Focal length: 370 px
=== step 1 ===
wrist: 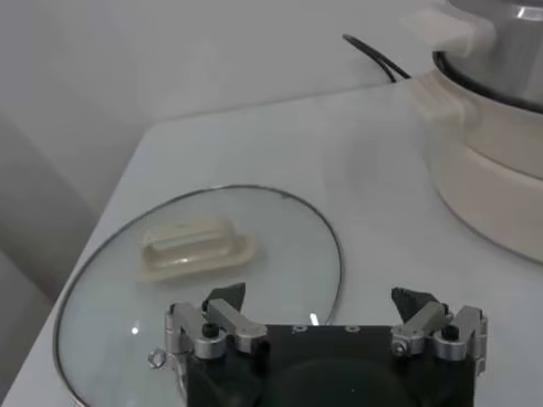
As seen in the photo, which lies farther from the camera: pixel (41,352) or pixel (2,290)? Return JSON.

{"result": "pixel (2,290)"}

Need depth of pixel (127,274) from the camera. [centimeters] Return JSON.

{"result_cm": 40.0}

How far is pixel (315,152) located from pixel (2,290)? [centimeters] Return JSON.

{"result_cm": 61.1}

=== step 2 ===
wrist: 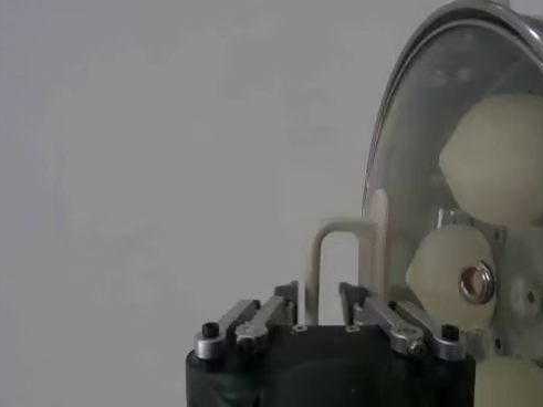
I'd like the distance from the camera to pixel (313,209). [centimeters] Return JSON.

{"result_cm": 53.7}

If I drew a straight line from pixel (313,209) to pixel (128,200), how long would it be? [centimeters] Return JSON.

{"result_cm": 26.8}

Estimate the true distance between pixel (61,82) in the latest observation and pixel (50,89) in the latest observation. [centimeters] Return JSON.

{"result_cm": 1.8}

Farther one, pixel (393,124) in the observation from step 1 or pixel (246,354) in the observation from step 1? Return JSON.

{"result": "pixel (393,124) in the observation from step 1"}

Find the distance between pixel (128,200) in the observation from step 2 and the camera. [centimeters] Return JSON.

{"result_cm": 54.2}

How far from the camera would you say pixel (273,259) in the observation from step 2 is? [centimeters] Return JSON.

{"result_cm": 53.5}

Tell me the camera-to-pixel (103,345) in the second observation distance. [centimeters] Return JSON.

{"result_cm": 53.6}

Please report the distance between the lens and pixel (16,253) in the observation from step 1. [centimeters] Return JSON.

{"result_cm": 88.0}

